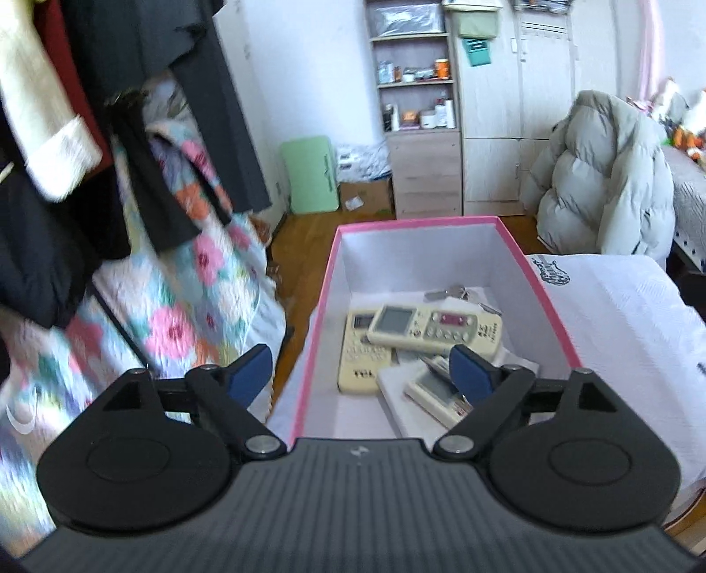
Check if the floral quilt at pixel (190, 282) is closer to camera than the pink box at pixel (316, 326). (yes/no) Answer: No
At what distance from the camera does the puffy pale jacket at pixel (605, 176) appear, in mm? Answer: 783 millimeters
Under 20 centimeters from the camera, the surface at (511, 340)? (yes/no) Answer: No
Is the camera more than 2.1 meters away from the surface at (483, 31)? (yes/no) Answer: No
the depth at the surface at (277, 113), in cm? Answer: 215 centimeters
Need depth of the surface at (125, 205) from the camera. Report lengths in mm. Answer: 613 millimeters
